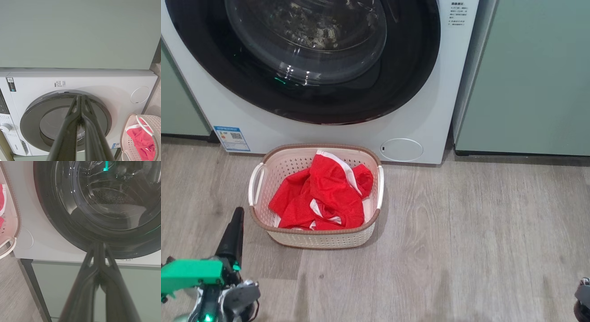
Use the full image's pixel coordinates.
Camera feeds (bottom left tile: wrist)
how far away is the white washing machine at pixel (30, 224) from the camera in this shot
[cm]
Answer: It's 60.8 centimetres away.
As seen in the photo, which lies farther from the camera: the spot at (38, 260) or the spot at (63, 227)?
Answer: The spot at (38, 260).
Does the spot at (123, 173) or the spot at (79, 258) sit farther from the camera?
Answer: The spot at (79, 258) is the farther one.
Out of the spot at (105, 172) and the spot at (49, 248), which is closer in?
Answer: The spot at (105, 172).
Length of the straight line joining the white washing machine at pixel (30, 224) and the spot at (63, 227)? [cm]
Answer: The distance is about 16.0 centimetres.
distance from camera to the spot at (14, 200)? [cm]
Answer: Close to 52.2 centimetres.
